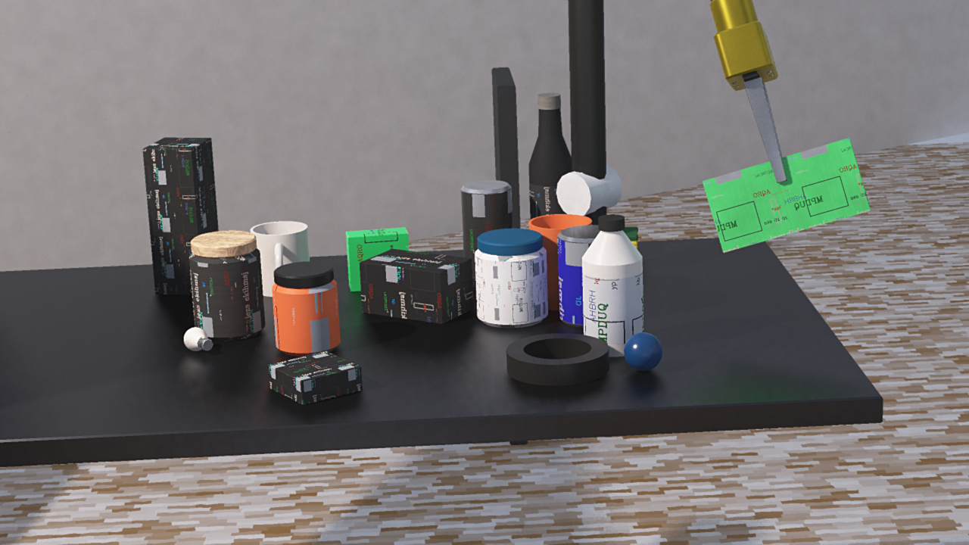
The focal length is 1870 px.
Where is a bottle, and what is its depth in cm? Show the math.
Pixel: (612, 286)
Endpoints: (611, 214), (614, 356)
Apparent span = sqrt((614 - 611)^2 + (356 - 214)^2) = 142 px
Actual span ≈ 16.1 cm
Distance from the camera = focal length * actual span / apparent span = 1870 * 16.1 / 142 = 212.0 cm
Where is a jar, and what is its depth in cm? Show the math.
Pixel: (227, 284)
Endpoints: (222, 231), (231, 340)
Apparent span = sqrt((231 - 222)^2 + (340 - 231)^2) = 109 px
Actual span ≈ 13.2 cm
Distance from the camera = focal length * actual span / apparent span = 1870 * 13.2 / 109 = 226.5 cm
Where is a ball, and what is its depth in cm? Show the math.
Pixel: (643, 351)
Endpoints: (624, 351), (662, 351)
Apparent span = 662 - 624 = 38 px
Actual span ≈ 4.1 cm
Distance from the camera = focal length * actual span / apparent span = 1870 * 4.1 / 38 = 201.8 cm
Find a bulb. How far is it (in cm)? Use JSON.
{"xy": [197, 340], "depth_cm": 218.9}
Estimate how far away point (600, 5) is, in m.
2.342
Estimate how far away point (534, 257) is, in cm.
223.2
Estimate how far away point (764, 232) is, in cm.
219.5
